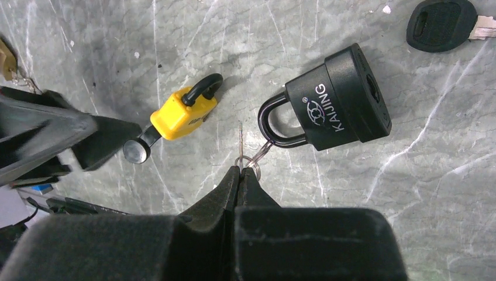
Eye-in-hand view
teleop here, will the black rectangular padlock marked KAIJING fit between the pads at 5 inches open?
Yes

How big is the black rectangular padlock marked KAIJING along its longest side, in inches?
3.3 inches

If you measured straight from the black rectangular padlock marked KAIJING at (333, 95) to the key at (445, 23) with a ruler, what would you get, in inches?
2.6 inches

